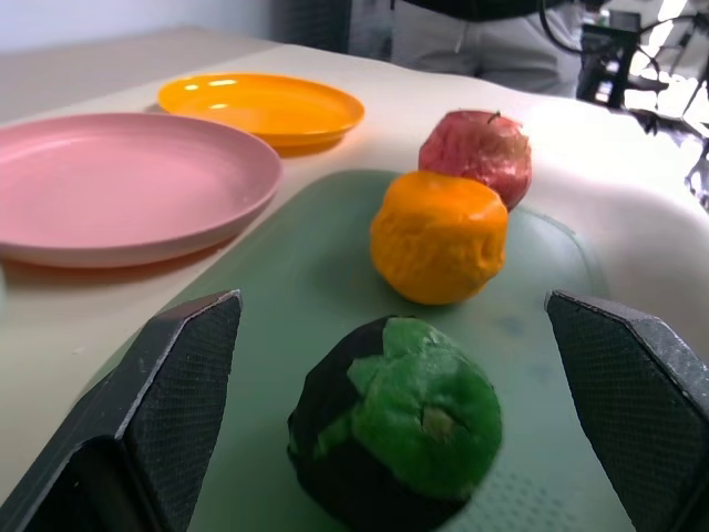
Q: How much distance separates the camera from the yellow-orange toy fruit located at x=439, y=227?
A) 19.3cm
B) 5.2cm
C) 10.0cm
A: A) 19.3cm
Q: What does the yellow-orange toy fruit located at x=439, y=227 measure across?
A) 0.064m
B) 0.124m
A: A) 0.064m
